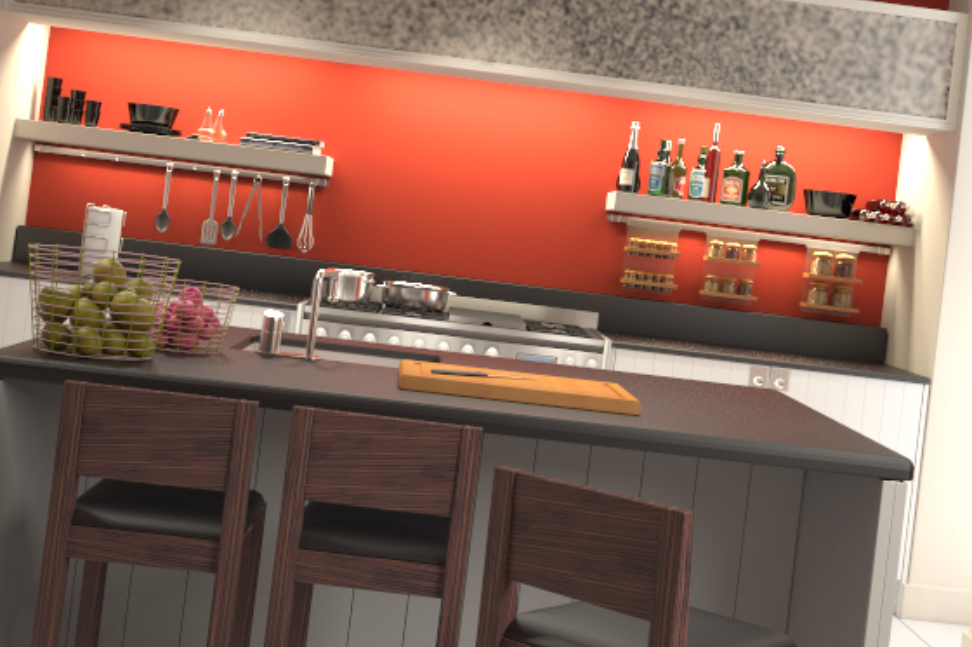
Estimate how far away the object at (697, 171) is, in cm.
714.3
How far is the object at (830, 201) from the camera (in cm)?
714.9
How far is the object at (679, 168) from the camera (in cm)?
708.3
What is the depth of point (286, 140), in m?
6.970
